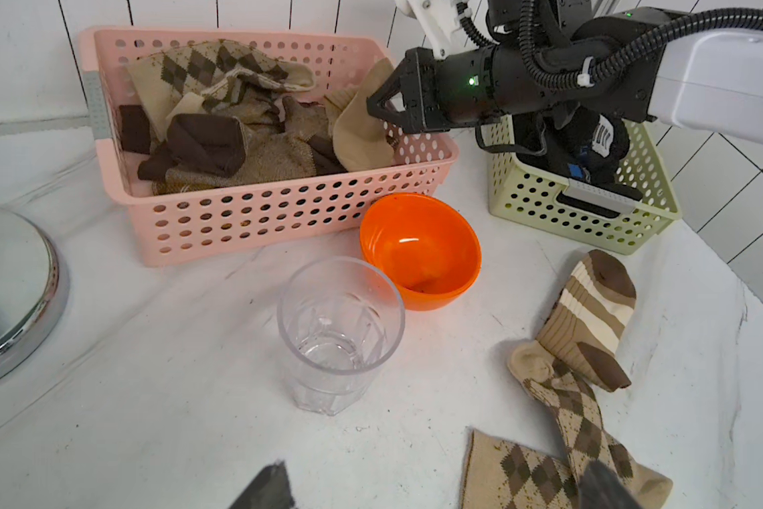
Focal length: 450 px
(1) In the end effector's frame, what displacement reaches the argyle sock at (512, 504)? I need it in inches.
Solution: The displacement from the fingertips to the argyle sock at (512, 504) in the end-effector frame is 2.8 in right, 9.4 in down and 5.9 in forward.
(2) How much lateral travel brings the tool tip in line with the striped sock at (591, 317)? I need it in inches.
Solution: The horizontal offset in the image from the tool tip to the striped sock at (591, 317) is 7.0 in right.
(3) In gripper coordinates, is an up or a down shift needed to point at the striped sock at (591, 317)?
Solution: In gripper coordinates, the vertical direction toward the striped sock at (591, 317) is down.
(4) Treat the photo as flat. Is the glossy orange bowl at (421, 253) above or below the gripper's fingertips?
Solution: The glossy orange bowl at (421, 253) appears above the gripper's fingertips in the photo.
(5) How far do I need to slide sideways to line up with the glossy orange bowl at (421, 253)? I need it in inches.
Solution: Relative to the jaws, the side-to-side position of the glossy orange bowl at (421, 253) is 0.2 in right.
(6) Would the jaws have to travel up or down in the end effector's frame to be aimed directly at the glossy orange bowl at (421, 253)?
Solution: For pointing at the glossy orange bowl at (421, 253), the required vertical shift in gripper coordinates is down.
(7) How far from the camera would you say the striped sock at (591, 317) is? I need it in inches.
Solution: The estimated depth of the striped sock at (591, 317) from the camera is 18.3 in.
